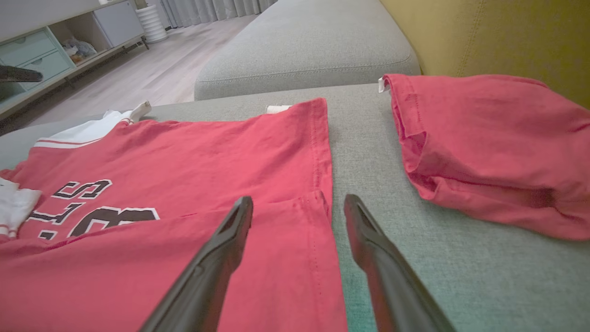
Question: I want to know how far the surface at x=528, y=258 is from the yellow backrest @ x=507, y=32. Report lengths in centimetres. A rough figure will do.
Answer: The 3D distance between the surface at x=528, y=258 and the yellow backrest @ x=507, y=32 comes to 40 cm.

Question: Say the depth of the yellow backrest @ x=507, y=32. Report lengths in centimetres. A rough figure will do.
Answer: The yellow backrest @ x=507, y=32 has a depth from the camera of 34 cm.

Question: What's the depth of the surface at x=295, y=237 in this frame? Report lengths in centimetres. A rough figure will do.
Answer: Measured from the camera, the surface at x=295, y=237 is 14 cm away.

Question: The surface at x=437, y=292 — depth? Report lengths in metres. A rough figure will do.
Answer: From the viewpoint of this photo, the surface at x=437, y=292 is 0.13 m away.

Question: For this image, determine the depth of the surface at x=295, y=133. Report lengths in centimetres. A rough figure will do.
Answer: The distance from the camera to the surface at x=295, y=133 is 21 cm.

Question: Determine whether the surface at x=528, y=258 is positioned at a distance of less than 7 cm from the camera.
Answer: nope

